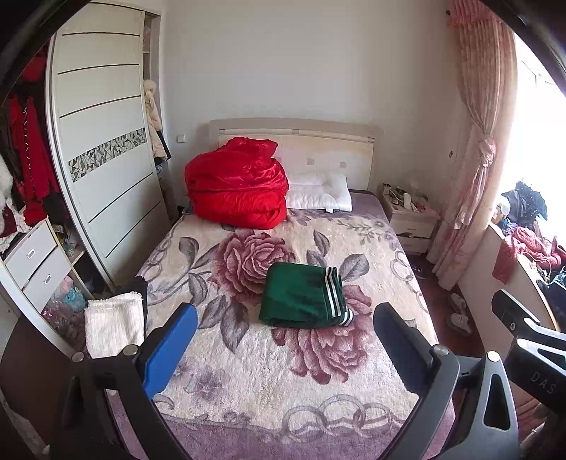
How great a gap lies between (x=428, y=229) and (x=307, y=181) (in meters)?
1.092

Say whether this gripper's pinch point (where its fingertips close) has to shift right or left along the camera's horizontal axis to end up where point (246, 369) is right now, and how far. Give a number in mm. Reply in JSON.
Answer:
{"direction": "left", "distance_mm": 119}

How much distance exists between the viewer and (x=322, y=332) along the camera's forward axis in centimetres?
72.3

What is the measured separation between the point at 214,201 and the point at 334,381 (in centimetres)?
99.0

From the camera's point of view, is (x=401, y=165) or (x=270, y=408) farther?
(x=401, y=165)

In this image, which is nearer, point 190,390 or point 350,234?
point 190,390

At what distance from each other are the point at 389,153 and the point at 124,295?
1958mm

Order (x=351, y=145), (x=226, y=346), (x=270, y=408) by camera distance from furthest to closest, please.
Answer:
(x=351, y=145) > (x=226, y=346) > (x=270, y=408)

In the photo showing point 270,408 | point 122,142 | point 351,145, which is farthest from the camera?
point 351,145

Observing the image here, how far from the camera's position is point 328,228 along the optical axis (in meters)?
1.245

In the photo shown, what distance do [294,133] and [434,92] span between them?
132.3 centimetres

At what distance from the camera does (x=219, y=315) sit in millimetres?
775

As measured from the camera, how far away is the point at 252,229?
3.986 feet

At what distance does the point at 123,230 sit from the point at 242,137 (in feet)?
3.567

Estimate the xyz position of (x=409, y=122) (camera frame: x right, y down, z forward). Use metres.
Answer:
(1.037, -0.973, 1.368)

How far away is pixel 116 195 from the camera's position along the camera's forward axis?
1.134 m

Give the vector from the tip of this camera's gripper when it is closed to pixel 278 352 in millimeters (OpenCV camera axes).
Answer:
(-16, 340, 529)

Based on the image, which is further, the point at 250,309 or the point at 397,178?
the point at 397,178

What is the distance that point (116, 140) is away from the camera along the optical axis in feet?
3.313

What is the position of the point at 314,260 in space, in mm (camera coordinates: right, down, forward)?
(150, 96, 1043)

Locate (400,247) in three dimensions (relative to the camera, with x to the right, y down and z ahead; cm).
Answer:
(67.9, 3.5, 112.7)

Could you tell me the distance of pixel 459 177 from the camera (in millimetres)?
1168

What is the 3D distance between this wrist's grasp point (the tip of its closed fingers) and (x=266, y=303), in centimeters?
66.1

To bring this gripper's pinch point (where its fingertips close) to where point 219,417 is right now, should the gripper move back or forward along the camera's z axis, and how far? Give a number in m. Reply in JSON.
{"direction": "forward", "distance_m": 0.330}

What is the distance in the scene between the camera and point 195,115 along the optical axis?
147.8cm

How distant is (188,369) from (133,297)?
0.348 metres

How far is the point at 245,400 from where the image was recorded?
516mm
